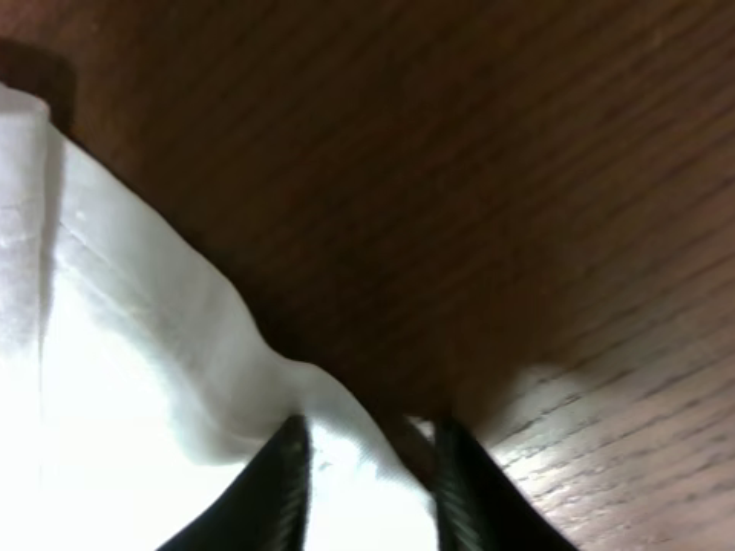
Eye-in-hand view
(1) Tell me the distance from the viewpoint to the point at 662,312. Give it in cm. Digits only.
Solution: 8.2
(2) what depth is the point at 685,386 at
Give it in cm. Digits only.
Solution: 8.6
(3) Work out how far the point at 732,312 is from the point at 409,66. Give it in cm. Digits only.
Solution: 6.7
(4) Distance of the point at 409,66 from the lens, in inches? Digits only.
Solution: 2.9
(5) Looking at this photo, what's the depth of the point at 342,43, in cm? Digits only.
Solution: 7.5
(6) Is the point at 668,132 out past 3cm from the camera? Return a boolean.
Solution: true
